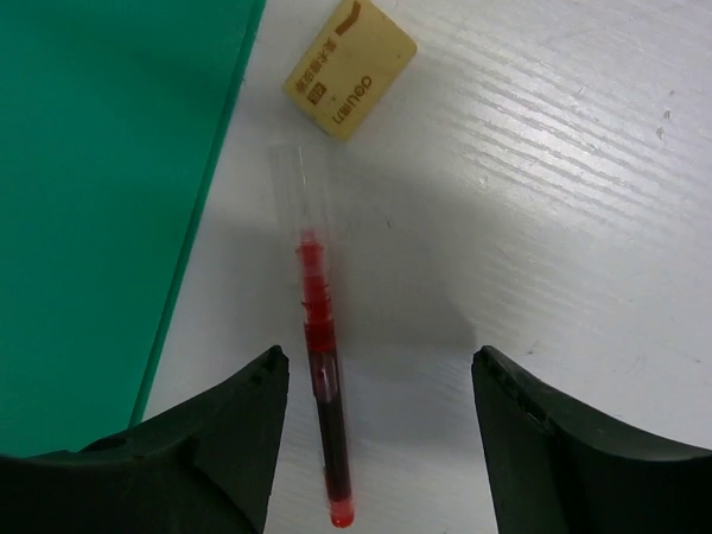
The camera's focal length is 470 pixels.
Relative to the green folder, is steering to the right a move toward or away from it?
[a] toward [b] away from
b
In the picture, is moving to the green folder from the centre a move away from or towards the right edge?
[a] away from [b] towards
a
